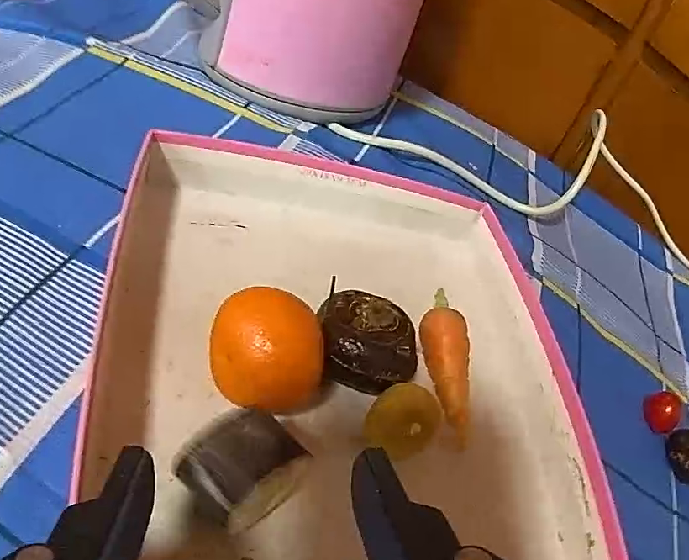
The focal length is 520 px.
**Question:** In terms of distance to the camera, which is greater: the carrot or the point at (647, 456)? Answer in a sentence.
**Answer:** The point at (647, 456) sits farther back.

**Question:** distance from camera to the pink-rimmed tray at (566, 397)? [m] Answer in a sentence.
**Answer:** It's 0.207 m away.

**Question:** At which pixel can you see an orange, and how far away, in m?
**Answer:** (265, 349), 0.155 m

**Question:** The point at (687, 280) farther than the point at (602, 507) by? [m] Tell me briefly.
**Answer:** 0.259 m, approximately.

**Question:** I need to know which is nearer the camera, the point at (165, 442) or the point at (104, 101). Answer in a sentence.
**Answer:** It looks like the point at (165, 442) is nearer.

